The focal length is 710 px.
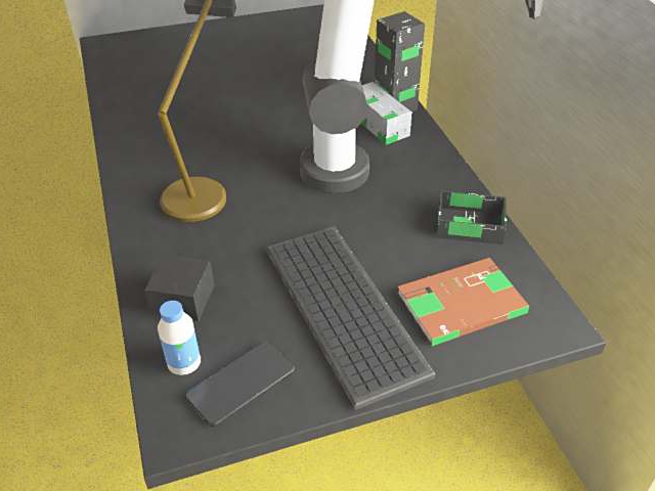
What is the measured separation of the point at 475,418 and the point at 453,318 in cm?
101.8

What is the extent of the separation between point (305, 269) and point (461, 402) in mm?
1058

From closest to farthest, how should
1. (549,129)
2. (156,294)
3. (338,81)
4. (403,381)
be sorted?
(403,381), (156,294), (338,81), (549,129)

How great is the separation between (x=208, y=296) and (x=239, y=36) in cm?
90.9

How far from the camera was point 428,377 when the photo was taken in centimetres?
103.0

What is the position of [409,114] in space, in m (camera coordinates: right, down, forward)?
(0.170, -0.271, 1.455)

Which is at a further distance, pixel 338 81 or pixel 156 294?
pixel 338 81

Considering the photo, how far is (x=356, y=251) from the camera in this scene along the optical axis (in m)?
1.240

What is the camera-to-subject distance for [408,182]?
4.526ft

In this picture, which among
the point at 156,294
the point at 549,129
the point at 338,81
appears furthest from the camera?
the point at 549,129

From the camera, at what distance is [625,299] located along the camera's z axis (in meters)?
1.505

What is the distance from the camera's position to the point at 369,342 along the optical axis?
42.14 inches

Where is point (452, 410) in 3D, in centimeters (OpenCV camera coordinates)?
(36.4, 47.9, 203.9)

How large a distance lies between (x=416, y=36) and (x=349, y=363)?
732 mm

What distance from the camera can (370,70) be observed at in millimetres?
1697

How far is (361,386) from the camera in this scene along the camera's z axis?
1012mm

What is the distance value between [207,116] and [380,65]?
1.281 ft

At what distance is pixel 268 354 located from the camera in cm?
106.7

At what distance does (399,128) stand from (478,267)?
0.409 metres

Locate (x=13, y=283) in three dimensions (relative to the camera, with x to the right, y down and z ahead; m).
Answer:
(-1.056, 0.129, 2.433)

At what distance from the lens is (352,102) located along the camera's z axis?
1.233 metres

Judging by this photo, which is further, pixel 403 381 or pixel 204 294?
pixel 204 294
